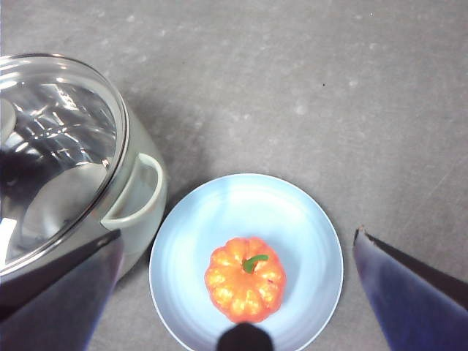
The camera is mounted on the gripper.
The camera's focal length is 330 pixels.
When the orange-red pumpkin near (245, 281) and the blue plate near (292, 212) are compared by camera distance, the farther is the blue plate.
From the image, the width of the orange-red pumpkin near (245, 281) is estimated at 7 centimetres.
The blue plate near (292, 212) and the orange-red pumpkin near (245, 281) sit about 11 centimetres from each other.
